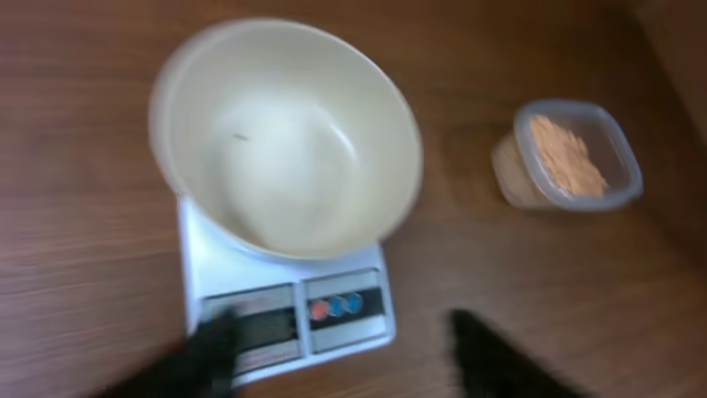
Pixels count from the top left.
Prompt: Robot, how far forward along the approach axis is the small white digital scale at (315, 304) from your fingertips? Use centimeters.
Response: 14.1

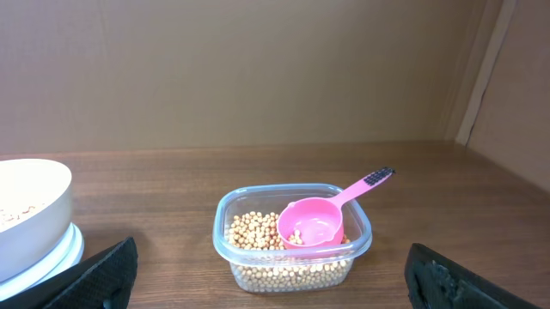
Prompt: Robot, how far forward along the approach axis is the pink scoop from your fingertips? Use centimeters.
Response: 20.3

